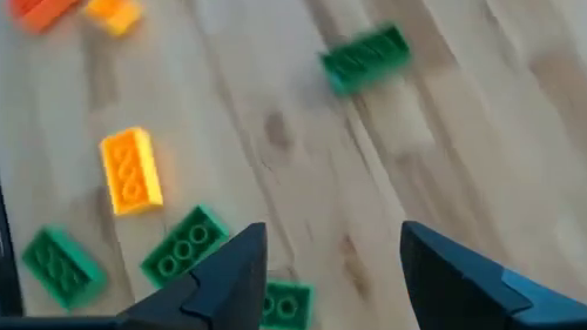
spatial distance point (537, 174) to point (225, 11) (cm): 29
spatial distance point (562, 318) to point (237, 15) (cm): 34
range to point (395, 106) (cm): 30
